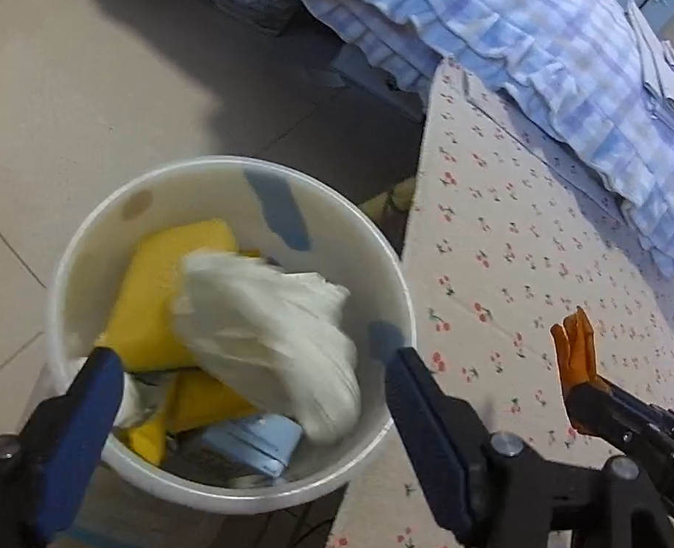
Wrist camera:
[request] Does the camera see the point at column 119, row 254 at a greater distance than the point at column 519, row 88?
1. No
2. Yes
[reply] 1.
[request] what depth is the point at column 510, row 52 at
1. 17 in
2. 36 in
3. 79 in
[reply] 1.
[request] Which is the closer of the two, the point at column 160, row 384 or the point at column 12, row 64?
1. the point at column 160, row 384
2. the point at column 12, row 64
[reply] 1.
